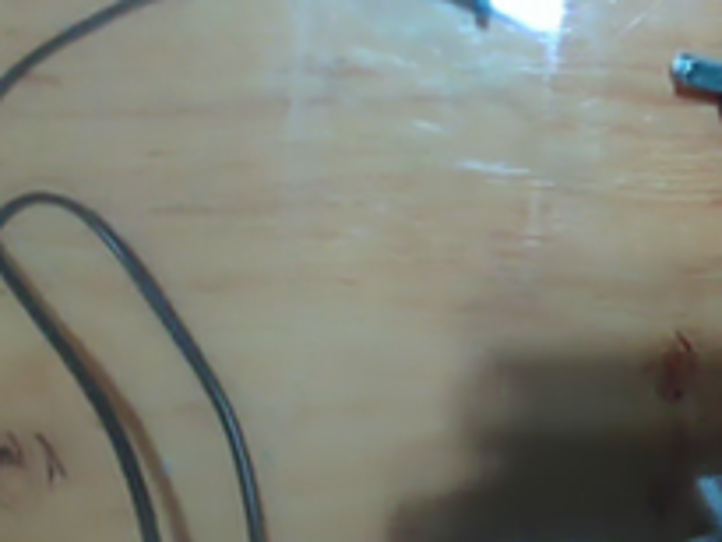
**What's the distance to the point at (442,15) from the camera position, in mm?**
approximately 423 mm

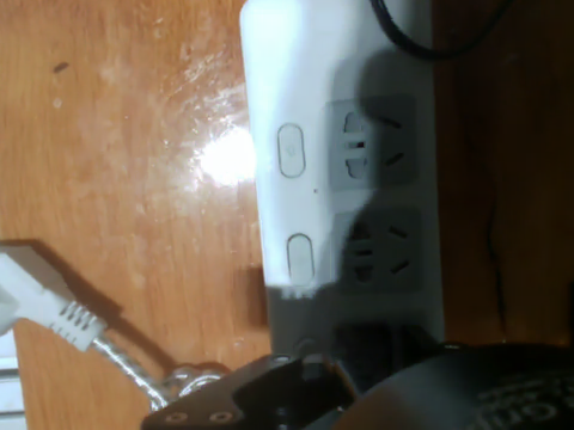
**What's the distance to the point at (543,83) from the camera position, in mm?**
approximately 229 mm

